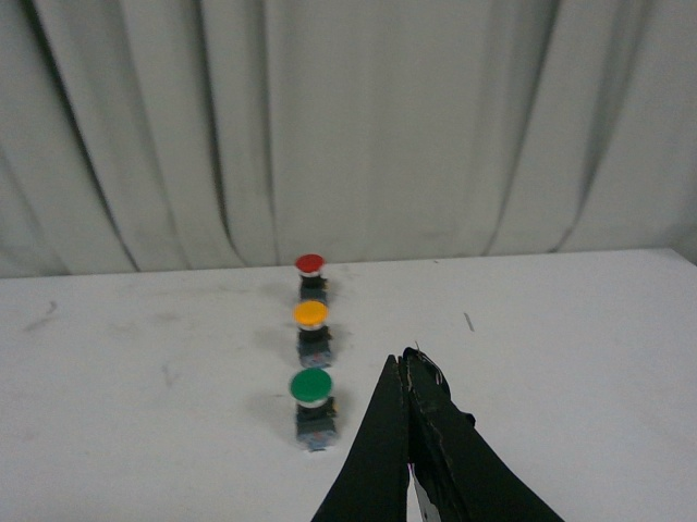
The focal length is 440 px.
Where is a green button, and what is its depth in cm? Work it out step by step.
Pixel: (310, 386)
Endpoints: (291, 384), (331, 384)
Apparent size = 331 − 291 = 40 px
Physical size ≈ 3.5 cm
Depth = focal length × physical size / apparent size = 440 × 3.5 / 40 = 38.5 cm
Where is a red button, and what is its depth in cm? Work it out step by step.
Pixel: (308, 263)
Endpoints: (295, 263), (323, 263)
Apparent size = 323 − 295 = 28 px
Physical size ≈ 3.6 cm
Depth = focal length × physical size / apparent size = 440 × 3.6 / 28 = 56.6 cm
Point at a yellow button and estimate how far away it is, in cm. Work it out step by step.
Pixel: (310, 312)
Endpoints: (294, 313), (327, 313)
Apparent size = 327 − 294 = 33 px
Physical size ≈ 3.5 cm
Depth = focal length × physical size / apparent size = 440 × 3.5 / 33 = 46.7 cm
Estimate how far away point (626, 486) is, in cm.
37.0
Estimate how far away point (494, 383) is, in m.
0.47
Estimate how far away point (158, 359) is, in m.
0.52
